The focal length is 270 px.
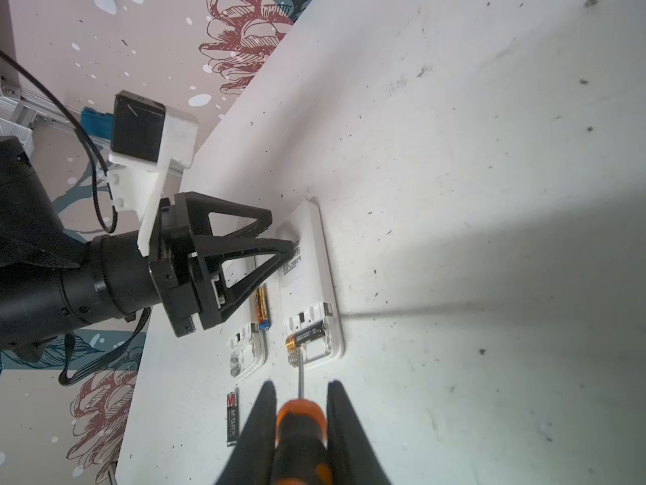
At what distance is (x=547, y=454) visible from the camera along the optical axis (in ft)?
0.369

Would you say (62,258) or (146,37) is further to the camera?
(146,37)

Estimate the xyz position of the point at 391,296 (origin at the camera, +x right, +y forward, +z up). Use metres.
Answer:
(0.042, 0.175, -0.031)

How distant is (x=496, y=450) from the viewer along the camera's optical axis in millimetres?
123

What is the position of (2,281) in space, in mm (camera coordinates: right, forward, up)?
(-204, 157, -23)

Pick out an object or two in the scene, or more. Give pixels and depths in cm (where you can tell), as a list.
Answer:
- seated battery [304,336]: 20.3 cm
- orange-handled screwdriver [300,419]

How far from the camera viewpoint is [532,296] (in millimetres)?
127

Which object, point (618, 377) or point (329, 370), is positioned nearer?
point (618, 377)

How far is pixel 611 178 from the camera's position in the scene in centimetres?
11.8

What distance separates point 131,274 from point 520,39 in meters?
0.275

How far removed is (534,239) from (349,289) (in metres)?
0.110

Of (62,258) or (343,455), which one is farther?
(62,258)

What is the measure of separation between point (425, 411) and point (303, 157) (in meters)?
0.236

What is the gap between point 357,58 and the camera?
265mm

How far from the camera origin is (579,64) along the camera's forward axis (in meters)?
0.134

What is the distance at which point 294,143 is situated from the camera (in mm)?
314

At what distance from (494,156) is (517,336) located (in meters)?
0.086

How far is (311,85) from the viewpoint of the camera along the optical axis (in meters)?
0.318
